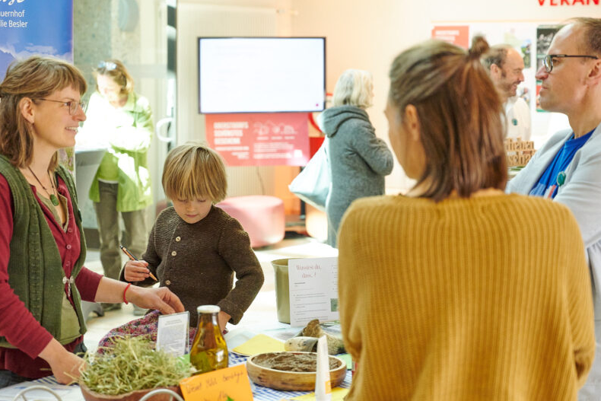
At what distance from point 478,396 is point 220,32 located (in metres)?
8.37

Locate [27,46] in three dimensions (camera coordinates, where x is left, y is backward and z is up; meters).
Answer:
(1.18, -3.64, 0.66)

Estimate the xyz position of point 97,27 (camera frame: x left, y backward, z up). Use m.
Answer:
(1.51, -6.28, 1.29)

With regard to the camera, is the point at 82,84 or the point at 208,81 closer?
the point at 82,84

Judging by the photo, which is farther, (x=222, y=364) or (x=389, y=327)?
(x=222, y=364)

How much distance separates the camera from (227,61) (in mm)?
7992

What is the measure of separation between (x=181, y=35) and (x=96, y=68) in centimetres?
305

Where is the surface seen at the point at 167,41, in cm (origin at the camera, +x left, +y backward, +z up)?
(101, -643, 120)

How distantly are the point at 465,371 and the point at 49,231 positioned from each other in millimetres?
1182

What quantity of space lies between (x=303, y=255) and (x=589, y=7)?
190 inches

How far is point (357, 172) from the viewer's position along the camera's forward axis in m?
5.40

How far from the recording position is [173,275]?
252 cm

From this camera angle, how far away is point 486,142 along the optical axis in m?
1.24

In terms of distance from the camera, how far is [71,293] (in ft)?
7.13

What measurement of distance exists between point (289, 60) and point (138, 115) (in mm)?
2751

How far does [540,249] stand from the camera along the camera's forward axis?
1.20m

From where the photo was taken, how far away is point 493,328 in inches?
48.2

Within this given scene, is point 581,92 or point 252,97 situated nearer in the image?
point 581,92

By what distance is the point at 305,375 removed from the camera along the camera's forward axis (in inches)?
79.6

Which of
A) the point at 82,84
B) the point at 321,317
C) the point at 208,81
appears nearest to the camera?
the point at 82,84

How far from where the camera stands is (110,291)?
2.37m

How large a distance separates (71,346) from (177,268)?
43cm

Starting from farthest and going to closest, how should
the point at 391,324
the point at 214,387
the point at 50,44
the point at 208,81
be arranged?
1. the point at 208,81
2. the point at 50,44
3. the point at 214,387
4. the point at 391,324
